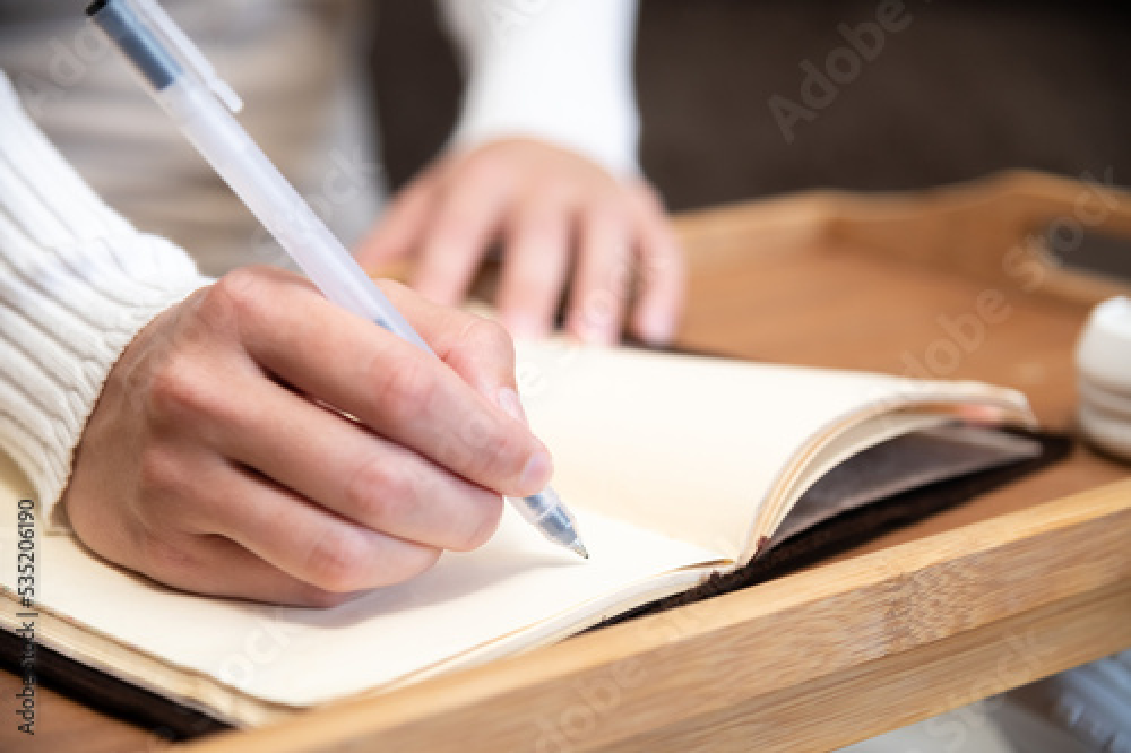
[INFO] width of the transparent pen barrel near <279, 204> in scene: 1.0 centimetres
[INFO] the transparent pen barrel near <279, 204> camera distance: 39.9 centimetres
